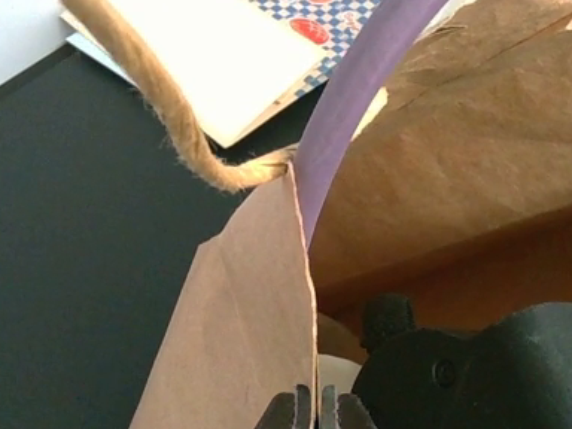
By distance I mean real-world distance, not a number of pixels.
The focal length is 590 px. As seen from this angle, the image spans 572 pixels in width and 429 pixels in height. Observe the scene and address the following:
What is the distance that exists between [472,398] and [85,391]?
1.272 ft

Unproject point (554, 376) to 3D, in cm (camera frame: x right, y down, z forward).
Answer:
(5.2, 3.1, 11.1)

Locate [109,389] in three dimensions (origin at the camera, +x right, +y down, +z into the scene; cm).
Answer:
(-13.4, 13.3, 44.7)

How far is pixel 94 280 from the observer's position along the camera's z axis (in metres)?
0.501

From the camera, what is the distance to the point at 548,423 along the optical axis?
10.8 centimetres

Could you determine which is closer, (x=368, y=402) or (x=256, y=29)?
(x=368, y=402)

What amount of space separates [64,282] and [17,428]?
0.121m

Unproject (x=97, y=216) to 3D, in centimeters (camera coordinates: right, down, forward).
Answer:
(-17.1, 0.2, 54.0)

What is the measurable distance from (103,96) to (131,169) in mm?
110

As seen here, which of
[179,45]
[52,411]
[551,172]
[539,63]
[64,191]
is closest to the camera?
[539,63]

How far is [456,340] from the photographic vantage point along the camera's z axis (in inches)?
5.04

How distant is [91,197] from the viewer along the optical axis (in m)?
0.552

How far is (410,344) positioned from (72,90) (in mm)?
582

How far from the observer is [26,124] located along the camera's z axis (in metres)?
0.605

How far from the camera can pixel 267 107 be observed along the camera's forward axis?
58.2 centimetres

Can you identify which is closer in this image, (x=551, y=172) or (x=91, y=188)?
(x=551, y=172)

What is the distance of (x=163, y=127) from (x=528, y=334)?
0.530 m

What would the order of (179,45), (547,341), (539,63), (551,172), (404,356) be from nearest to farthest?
(547,341) → (404,356) → (539,63) → (551,172) → (179,45)

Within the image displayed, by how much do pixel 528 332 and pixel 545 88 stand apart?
8.5 centimetres

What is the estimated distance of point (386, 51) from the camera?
0.293 ft

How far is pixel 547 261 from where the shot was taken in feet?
0.690

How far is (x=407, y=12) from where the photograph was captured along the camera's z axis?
0.281ft
